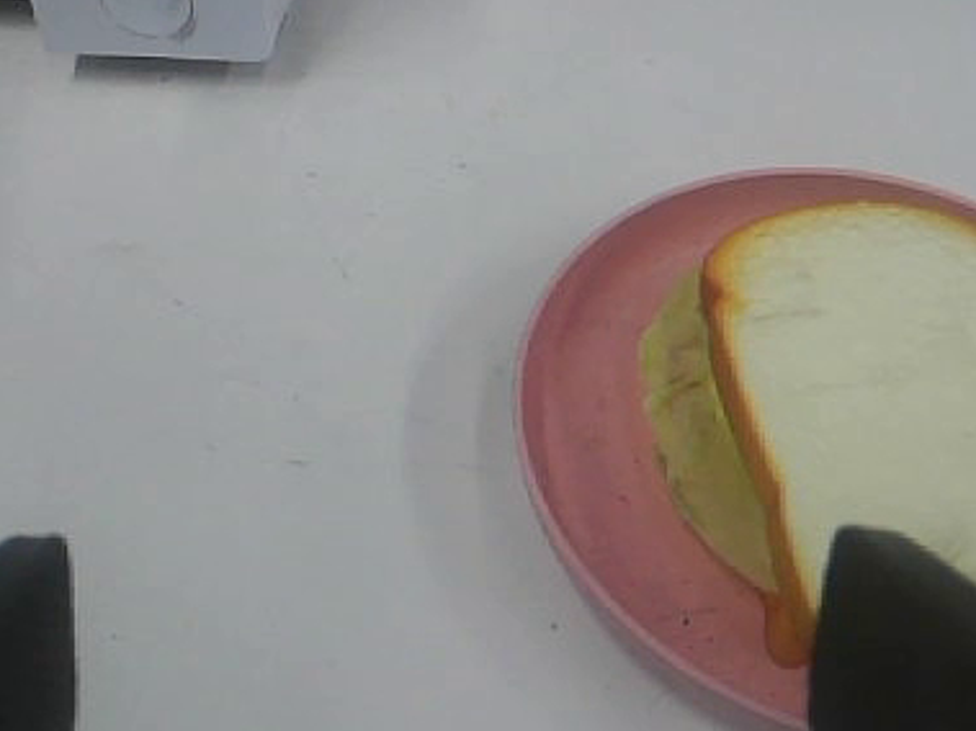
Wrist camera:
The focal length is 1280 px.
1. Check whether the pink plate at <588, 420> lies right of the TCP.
yep
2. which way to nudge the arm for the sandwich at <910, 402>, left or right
Right for the sandwich at <910, 402>.
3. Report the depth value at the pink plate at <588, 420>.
Looks like 417 millimetres.
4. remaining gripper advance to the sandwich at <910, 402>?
228 millimetres forward.
